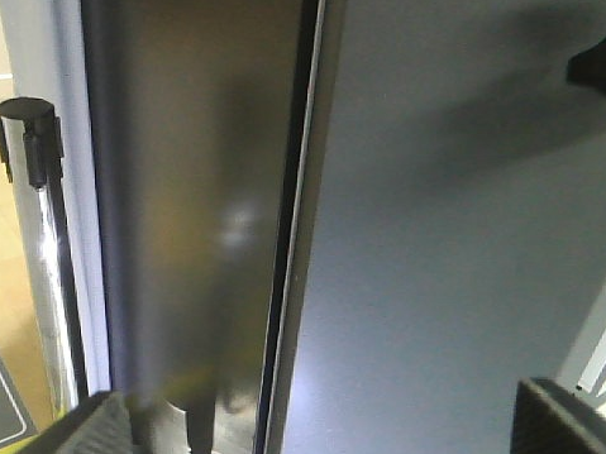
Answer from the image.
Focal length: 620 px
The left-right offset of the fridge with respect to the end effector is 3.2 cm right.
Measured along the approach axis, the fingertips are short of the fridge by 36.4 cm.
